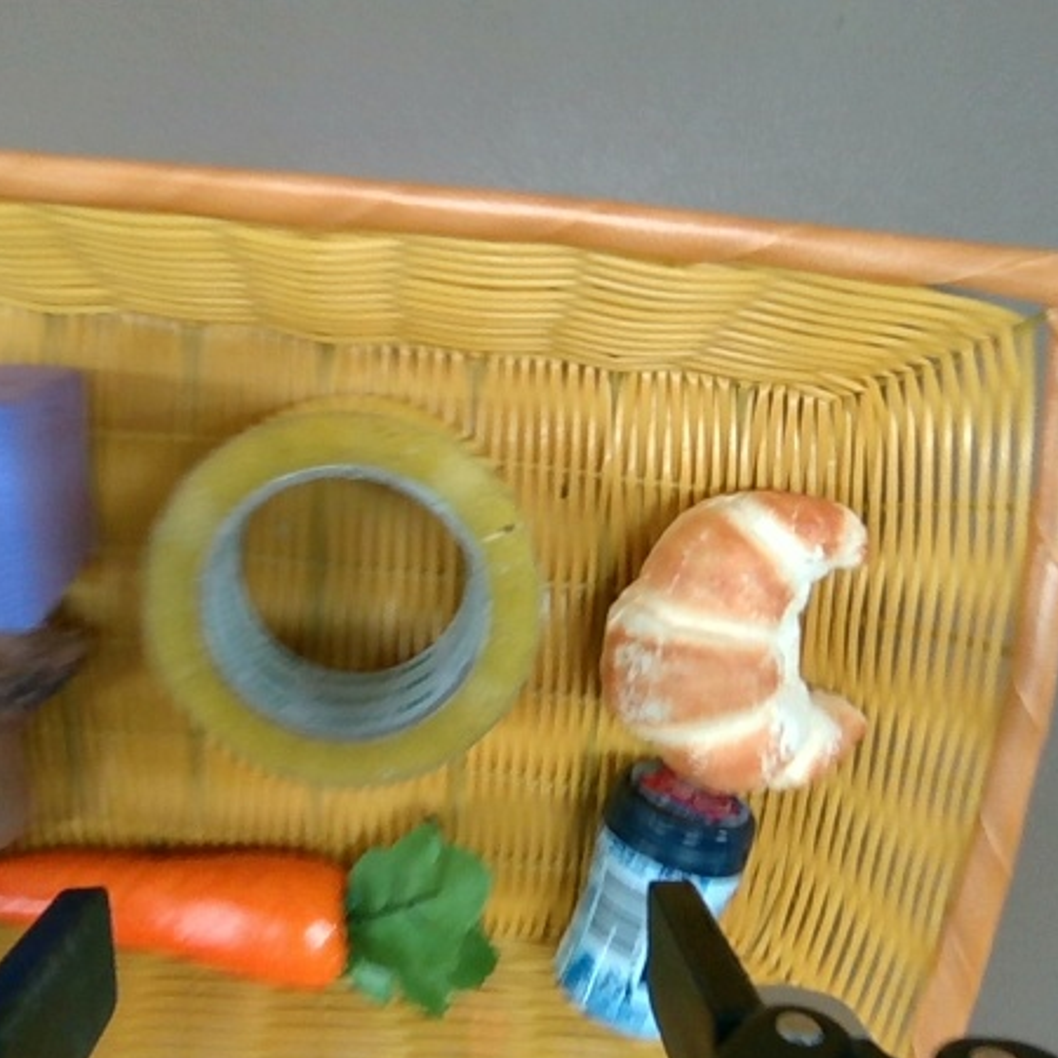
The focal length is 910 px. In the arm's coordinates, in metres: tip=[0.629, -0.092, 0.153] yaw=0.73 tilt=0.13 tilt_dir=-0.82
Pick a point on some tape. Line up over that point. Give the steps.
Tape: pixel (309, 720)
Spot straight below the gripper: (404, 633)
Error right in the image ≈ -0.028 m
Error up in the image ≈ -0.014 m
Image right, in the arm's axes = (cos(yaw), sin(yaw)) = (cos(0.73), sin(0.73)) = (0.745, 0.667)
Image up, in the arm's axes = (-sin(yaw), cos(yaw)) = (-0.667, 0.745)
Move = error right × image right + error up × image up = -0.028 × (0.745, 0.667) + (-0.014) × (-0.667, 0.745) = (-0.012, -0.029) m
New position = tip + move = (0.629, -0.092) + (-0.012, -0.029) = (0.617, -0.121) m
Distance to move = √((-0.012)² + (-0.029)²) = 0.031 m
Lined up before moving (within 0.02 m)? 0.031 ≥ 0.02, so no
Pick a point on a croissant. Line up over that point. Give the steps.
Croissant: pixel (701, 678)
Spot straight below the gripper: (404, 633)
Error right in the image ≈ 0.086 m
Error up in the image ≈ 0.001 m
Image right, in the arm's axes = (cos(yaw), sin(yaw)) = (cos(0.73), sin(0.73)) = (0.745, 0.667)
Image up, in the arm's axes = (-sin(yaw), cos(yaw)) = (-0.667, 0.745)
Move = error right × image right + error up × image up = 0.086 × (0.745, 0.667) + 0.001 × (-0.667, 0.745) = (0.063, 0.058) m
New position = tip + move = (0.629, -0.092) + (0.063, 0.058) = (0.692, -0.034) m
Distance to move = √(0.063² + 0.058²) = 0.086 m
Lined up before moving (within 0.02 m)? 0.086 ≥ 0.02, so no
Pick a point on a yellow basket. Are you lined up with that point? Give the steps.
Yellow basket: pixel (638, 363)
Spot straight below the gripper: (404, 633)
Error right in the image ≈ 0.073 m
Error up in the image ≈ 0.089 m
Image right, in the arm's axes = (cos(yaw), sin(yaw)) = (cos(0.73), sin(0.73)) = (0.745, 0.667)
Image up, in the arm's axes = (-sin(yaw), cos(yaw)) = (-0.667, 0.745)
Move = error right × image right + error up × image up = 0.073 × (0.745, 0.667) + 0.089 × (-0.667, 0.745) = (-0.005, 0.115) m
New position = tip + move = (0.629, -0.092) + (-0.005, 0.115) = (0.624, 0.023) m
Distance to move = √((-0.005)² + 0.115²) = 0.115 m
Lined up (within 0.02 m)? 0.115 ≥ 0.02, so no
